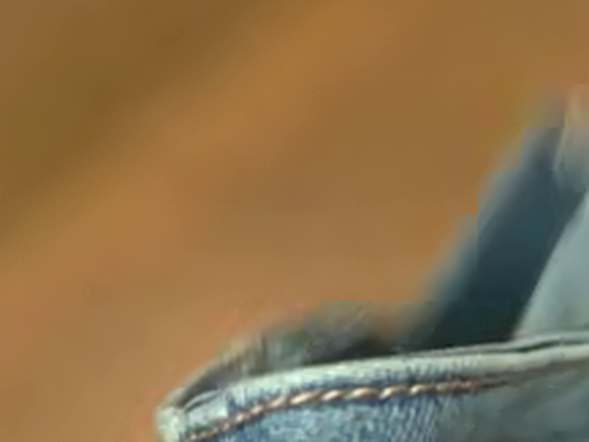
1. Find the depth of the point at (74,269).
Somewhere near 617 mm.
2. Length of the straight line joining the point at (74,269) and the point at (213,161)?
About 123 mm, straight-line.
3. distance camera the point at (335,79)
633 mm from the camera.
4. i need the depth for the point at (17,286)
Maybe 623 mm.
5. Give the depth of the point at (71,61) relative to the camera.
The camera is 574 mm from the point at (71,61).
